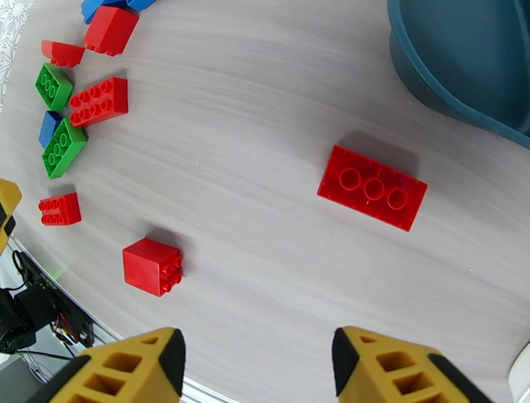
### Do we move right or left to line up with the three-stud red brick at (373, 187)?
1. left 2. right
2

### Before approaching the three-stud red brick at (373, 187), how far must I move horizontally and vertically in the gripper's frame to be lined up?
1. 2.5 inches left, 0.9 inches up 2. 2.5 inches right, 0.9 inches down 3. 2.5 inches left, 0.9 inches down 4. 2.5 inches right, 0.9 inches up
4

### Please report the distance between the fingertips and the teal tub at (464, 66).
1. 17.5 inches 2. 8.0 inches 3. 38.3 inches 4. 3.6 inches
2

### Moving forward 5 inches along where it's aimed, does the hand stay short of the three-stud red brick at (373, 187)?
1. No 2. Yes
1

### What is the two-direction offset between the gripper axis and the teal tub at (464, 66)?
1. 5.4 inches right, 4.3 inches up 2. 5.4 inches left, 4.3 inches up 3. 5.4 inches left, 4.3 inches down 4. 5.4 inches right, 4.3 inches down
1

